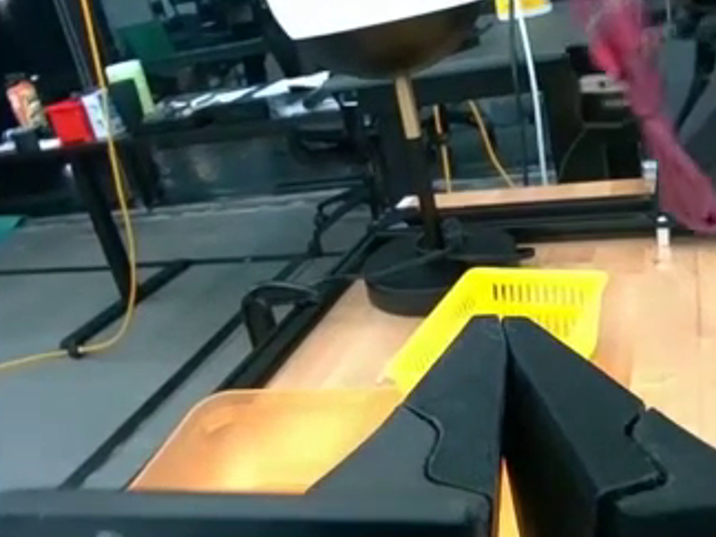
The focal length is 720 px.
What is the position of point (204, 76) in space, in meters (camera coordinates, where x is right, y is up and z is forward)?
(-0.755, 0.960, 3.607)

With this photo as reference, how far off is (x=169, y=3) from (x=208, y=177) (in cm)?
93.9

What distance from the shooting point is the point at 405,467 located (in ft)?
0.207

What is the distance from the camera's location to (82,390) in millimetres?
2608

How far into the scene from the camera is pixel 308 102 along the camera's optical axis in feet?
7.178

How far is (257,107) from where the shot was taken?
2262mm

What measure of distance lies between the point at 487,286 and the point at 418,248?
5.98 inches

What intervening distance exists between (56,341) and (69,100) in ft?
3.468

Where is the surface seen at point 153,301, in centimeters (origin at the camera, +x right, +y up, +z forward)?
(-87.7, -13.9, 323.3)

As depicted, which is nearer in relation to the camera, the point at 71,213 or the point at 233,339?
the point at 233,339

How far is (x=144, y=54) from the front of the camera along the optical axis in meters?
3.927

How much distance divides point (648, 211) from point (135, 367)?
7.487 feet

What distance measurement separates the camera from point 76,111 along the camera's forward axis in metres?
2.482

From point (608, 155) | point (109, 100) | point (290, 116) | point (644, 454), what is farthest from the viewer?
point (109, 100)

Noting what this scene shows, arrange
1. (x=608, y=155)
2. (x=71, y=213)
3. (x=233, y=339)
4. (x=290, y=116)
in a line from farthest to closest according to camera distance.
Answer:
(x=71, y=213) → (x=233, y=339) → (x=290, y=116) → (x=608, y=155)

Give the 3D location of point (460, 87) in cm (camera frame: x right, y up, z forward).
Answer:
(15.6, 27.3, 105.7)

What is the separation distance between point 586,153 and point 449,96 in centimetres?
22.4

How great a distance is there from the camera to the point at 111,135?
7.922 ft

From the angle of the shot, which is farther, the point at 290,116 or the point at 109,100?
the point at 109,100

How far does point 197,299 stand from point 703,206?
2.945 metres

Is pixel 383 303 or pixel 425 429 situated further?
pixel 383 303

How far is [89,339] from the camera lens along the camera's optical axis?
300.8cm

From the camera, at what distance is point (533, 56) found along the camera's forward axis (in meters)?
0.985
